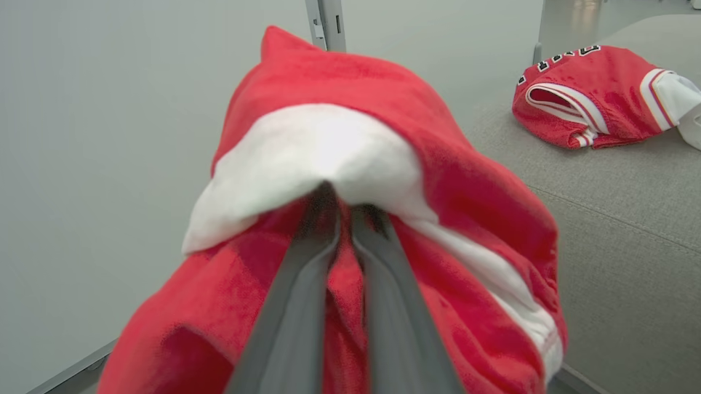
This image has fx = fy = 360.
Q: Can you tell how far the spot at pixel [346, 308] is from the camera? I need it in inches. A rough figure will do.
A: Maybe 3 inches.
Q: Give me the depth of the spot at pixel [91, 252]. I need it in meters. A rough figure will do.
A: Approximately 0.54 meters.
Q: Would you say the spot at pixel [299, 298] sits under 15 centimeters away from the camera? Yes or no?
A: Yes
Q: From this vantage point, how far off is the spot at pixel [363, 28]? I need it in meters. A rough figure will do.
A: It's roughly 0.74 meters from the lens.
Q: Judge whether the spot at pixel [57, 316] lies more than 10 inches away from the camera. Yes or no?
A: Yes
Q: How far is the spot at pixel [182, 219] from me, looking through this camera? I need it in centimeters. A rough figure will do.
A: It's about 62 centimeters away.
